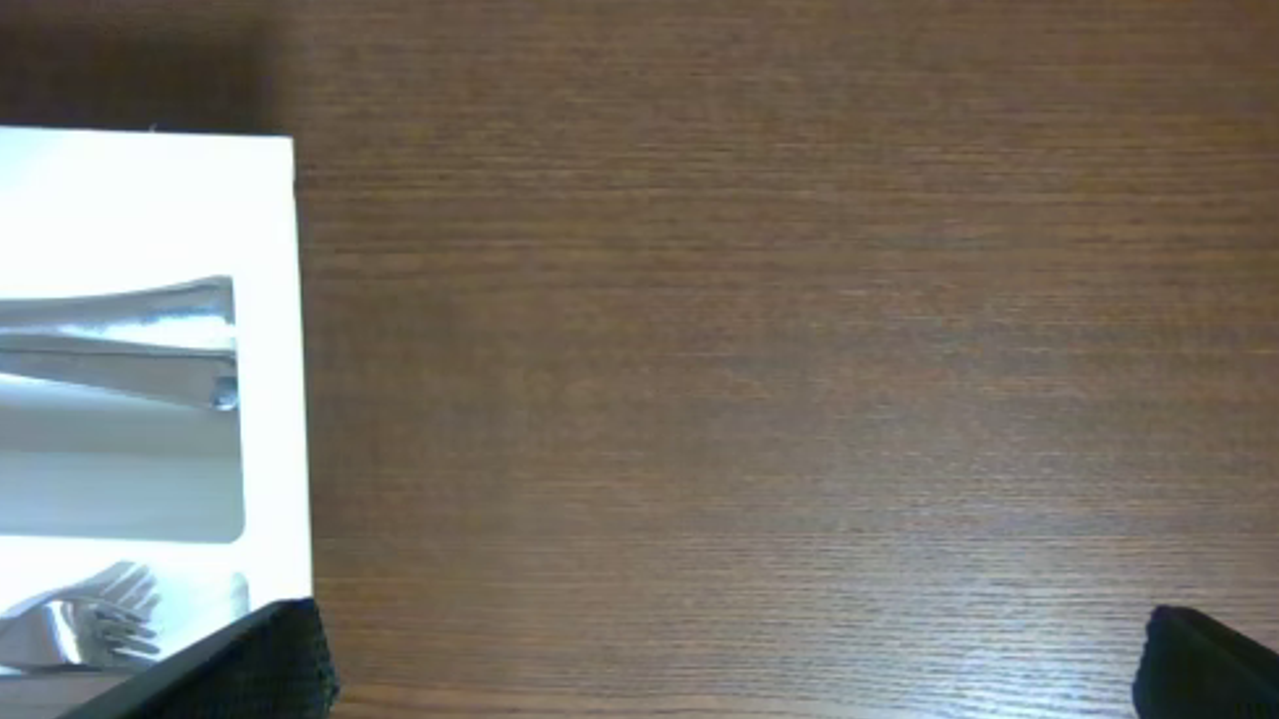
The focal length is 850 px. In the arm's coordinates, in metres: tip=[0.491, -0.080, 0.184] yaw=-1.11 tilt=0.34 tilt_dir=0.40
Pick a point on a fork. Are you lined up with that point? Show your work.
Fork: at (71, 634)
Where the gripper would land: (716, 385)
Error right in the picture ≈ -0.222 m
Error up in the picture ≈ -0.086 m
Picture right, in the arm's axes = (cos(yaw), sin(yaw)) = (cos(-1.11), sin(-1.11)) = (0.445, -0.896)
Picture up, in the arm's axes = (-sin(yaw), cos(yaw)) = (0.896, 0.445)
Move = error right · picture right + error up · picture up = -0.222 · (0.445, -0.896) + (-0.086) · (0.896, 0.445) = (-0.176, 0.161) m
Target = tip + move = (0.491, -0.080) + (-0.176, 0.161) = (0.315, 0.081) m
Length of the move = √((-0.176)² + 0.161²) = 0.239 m
Lined up (within 0.02 m)? 0.239 ≥ 0.02, so no
